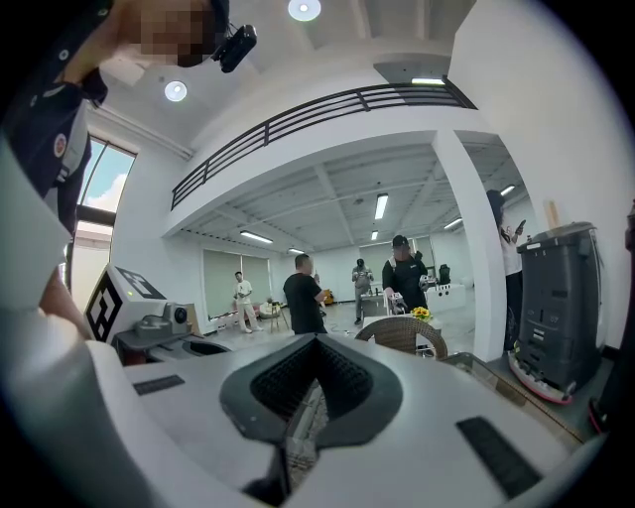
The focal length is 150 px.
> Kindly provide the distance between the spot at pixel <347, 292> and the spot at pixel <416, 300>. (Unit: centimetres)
My estimate is 335.2 centimetres.
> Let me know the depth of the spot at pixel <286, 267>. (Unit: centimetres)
It's about 472.6 centimetres away.
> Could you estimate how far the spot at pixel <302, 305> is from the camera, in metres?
The depth is 1.460 metres.
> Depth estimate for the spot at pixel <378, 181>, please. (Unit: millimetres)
2272 millimetres or so.
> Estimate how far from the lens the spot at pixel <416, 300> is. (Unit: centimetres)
138.6 centimetres from the camera.
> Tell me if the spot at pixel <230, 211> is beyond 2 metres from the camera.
yes
